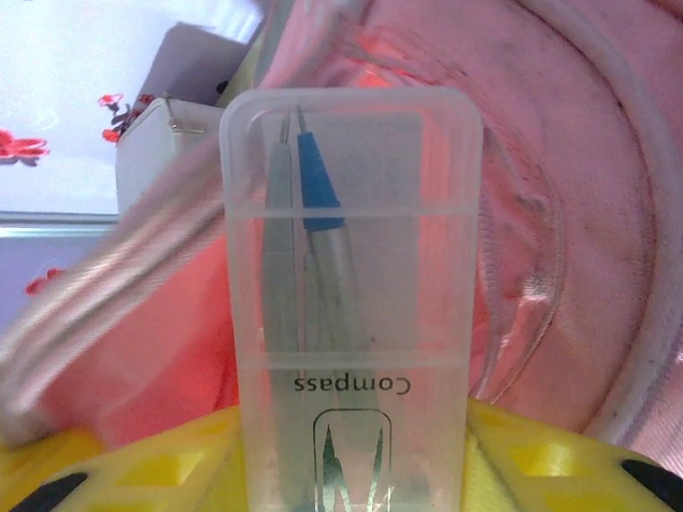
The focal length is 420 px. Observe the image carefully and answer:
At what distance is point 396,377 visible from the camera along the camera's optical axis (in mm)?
70

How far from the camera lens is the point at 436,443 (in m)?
0.072

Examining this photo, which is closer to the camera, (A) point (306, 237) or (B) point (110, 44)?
(A) point (306, 237)

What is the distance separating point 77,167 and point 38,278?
22.4 centimetres

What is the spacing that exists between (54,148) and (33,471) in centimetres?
61.9

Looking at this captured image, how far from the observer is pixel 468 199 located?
65 millimetres

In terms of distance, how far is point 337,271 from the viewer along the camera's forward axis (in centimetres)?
6.7

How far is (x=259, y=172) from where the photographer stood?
0.066 meters

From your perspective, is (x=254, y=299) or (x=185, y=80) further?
(x=185, y=80)

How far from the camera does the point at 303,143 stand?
0.065m

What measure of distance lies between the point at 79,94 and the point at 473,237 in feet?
1.942

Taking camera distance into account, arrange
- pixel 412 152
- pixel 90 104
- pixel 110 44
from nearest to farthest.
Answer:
pixel 412 152 → pixel 110 44 → pixel 90 104

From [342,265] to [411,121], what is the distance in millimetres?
25

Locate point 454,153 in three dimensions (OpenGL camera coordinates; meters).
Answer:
(0.017, 0.016, -0.064)

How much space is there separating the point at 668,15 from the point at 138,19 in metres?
0.470

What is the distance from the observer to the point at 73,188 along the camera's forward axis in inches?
27.12

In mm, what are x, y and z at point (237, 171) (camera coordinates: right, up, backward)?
(-16, 13, -66)

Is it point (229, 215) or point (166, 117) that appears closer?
point (229, 215)

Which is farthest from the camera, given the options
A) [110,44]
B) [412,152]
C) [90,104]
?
[90,104]

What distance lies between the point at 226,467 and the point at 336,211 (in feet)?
0.148

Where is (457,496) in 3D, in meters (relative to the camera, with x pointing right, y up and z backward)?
(0.022, -0.045, -0.078)

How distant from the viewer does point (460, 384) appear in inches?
2.75

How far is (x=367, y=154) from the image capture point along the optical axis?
0.065 metres
